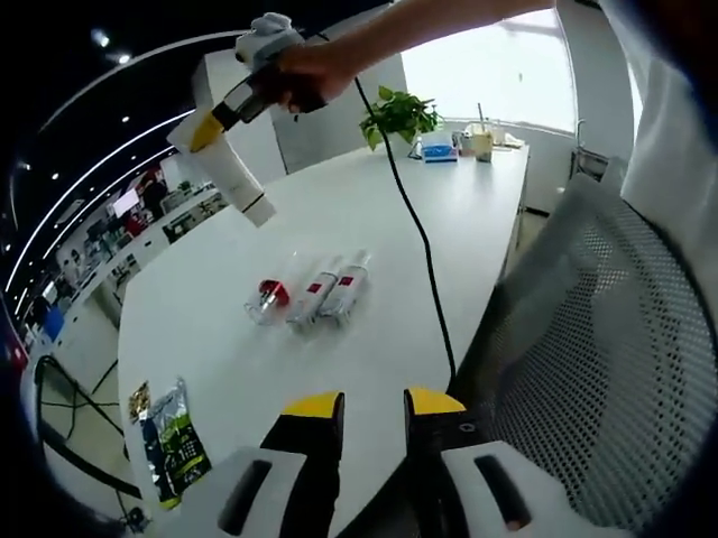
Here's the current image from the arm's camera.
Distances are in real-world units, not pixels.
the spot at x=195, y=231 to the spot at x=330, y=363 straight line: 38.1 in
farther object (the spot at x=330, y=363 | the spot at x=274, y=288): the spot at x=274, y=288
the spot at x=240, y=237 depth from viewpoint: 22.4 in
